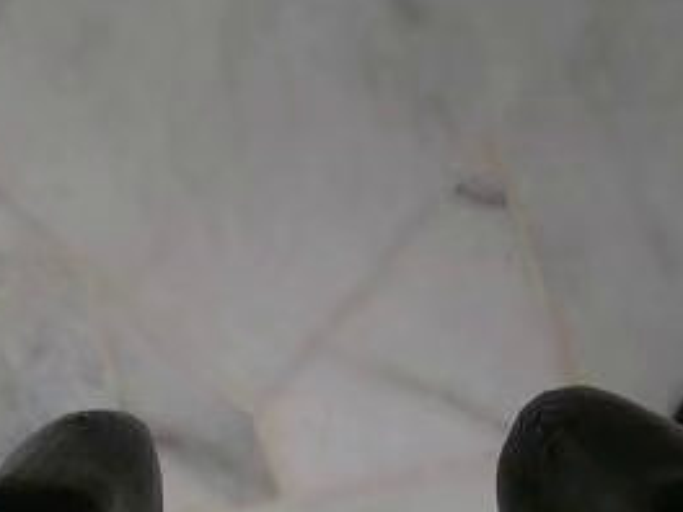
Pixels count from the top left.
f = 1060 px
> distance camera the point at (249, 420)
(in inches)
28 inches
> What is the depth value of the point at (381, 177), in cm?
70 centimetres
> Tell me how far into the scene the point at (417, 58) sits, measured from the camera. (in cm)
70 centimetres
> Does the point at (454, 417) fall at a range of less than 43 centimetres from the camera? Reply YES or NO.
NO
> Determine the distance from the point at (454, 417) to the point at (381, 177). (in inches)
6 inches
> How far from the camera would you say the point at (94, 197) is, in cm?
73 centimetres
